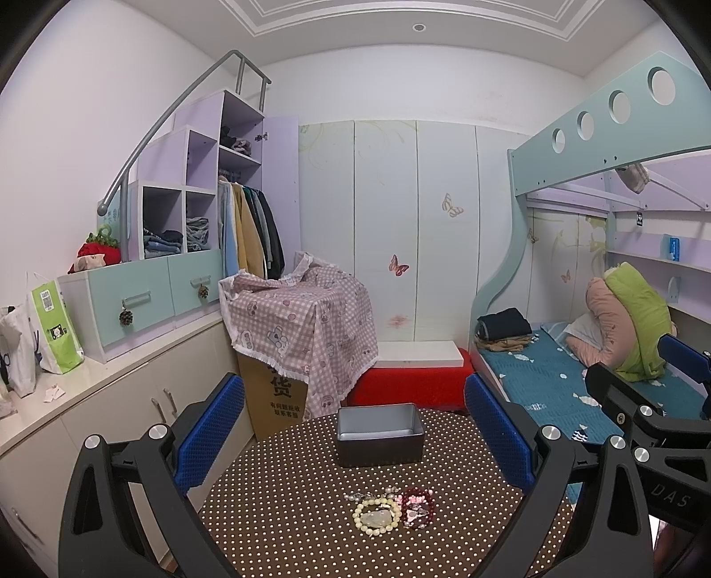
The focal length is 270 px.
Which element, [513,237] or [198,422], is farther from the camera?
[513,237]

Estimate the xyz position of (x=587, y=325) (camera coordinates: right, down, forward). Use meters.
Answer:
(1.350, 0.163, 1.179)

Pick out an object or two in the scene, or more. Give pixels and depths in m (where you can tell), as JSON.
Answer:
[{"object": "bunk bed", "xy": [556, 400], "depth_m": 0.898}, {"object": "pink checked cloth", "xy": [302, 320], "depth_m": 1.043}, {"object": "grey metal tin", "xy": [379, 435]}, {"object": "cream bead bracelet", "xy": [380, 516]}, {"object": "red bench-like stool", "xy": [409, 383], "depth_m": 1.498}, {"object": "round bench", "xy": [285, 511], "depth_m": 0.307}]

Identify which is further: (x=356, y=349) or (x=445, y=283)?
(x=445, y=283)

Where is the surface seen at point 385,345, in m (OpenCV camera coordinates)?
(0.189, 0.307, 1.760)

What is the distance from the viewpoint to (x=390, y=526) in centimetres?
27.5

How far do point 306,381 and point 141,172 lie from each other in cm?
129.8

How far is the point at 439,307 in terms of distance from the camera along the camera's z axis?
1.755 meters

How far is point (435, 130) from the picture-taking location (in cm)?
150.3

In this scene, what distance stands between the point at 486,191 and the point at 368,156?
2.627 feet

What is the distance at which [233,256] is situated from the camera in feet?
4.089

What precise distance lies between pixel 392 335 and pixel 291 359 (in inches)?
36.63

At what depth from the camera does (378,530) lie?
0.899 ft

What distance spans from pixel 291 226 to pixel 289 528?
64.83 inches

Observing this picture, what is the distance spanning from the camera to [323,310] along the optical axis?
109.8cm

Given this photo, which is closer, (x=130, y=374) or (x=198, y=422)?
(x=198, y=422)

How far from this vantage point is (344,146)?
5.270 feet

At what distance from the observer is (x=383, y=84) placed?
147.0 centimetres
